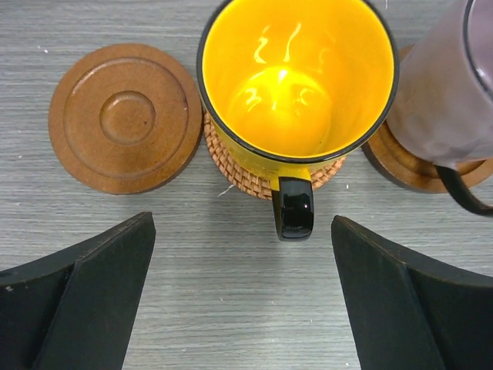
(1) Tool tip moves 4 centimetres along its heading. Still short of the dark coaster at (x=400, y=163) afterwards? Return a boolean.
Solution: True
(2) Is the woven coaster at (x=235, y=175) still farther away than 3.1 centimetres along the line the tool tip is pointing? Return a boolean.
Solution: True
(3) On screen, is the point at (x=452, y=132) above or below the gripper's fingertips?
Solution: Above
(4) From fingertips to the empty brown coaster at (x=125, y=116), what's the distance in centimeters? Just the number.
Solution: 12.8
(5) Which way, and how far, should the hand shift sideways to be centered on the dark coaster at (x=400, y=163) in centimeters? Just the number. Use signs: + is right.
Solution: +10.9
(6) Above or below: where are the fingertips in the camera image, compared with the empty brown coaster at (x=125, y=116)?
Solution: Below
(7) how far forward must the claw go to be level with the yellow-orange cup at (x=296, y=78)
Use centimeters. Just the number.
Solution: 9.6
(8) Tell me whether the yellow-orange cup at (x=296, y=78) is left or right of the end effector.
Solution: right
